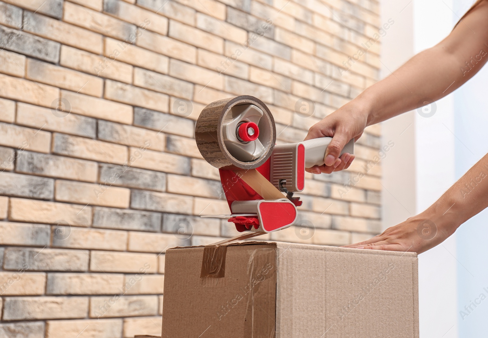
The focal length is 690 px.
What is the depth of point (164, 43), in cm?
169.8
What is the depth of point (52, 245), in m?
1.430
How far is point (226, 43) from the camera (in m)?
1.862
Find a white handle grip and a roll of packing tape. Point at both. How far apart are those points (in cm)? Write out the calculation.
White handle grip: pixel (320, 150), depth ≈ 117.2 cm
Roll of packing tape: pixel (229, 130), depth ≈ 101.0 cm
Gap across the image ≈ 15.3 cm
Depth gap = 117.2 − 101.0 = 16.2 cm
Straight-line distance = √(gap across the image² + depth gap²) = √(15.3² + 16.2²) = 22.3 cm
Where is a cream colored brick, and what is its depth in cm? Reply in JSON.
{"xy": [44, 308], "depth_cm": 140.0}
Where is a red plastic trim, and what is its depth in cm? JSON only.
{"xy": [300, 167], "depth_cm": 108.2}
